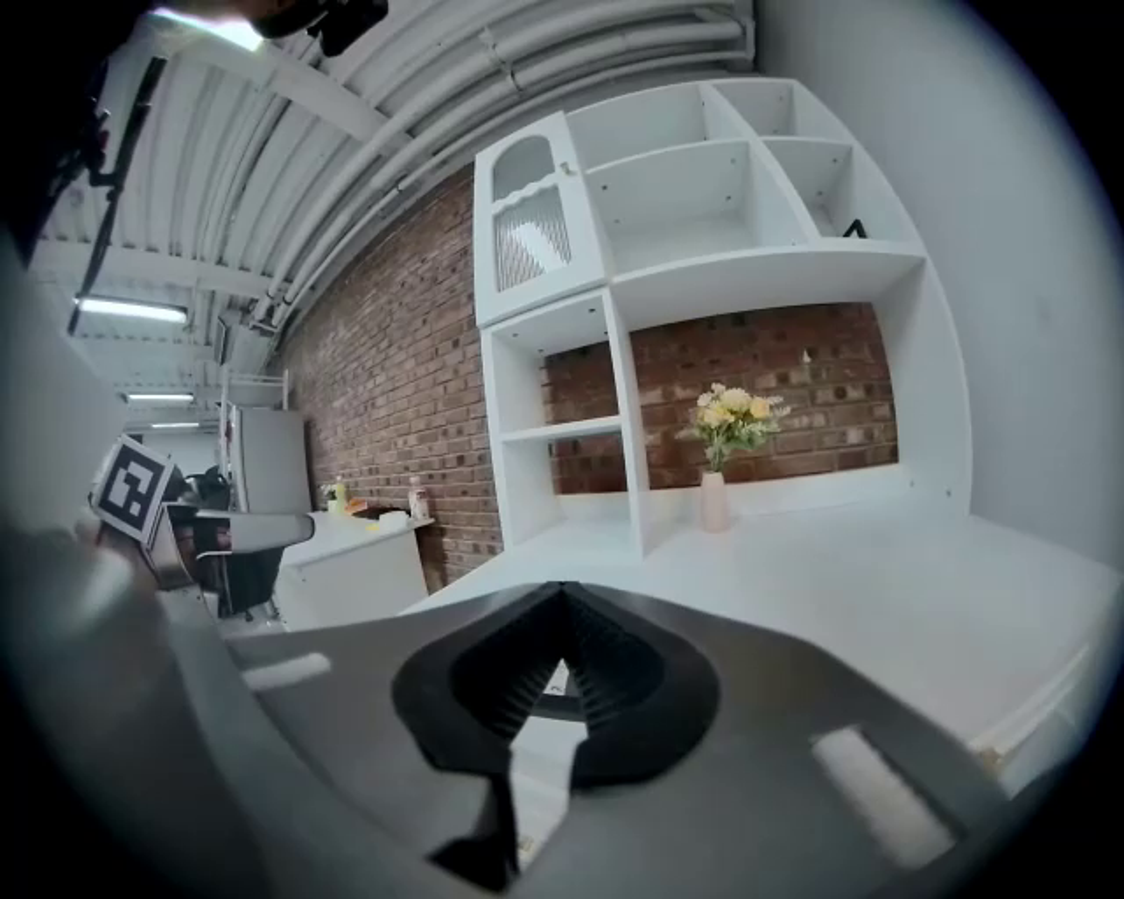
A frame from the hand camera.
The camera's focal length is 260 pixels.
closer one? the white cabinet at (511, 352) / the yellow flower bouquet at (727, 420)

yellow flower bouquet

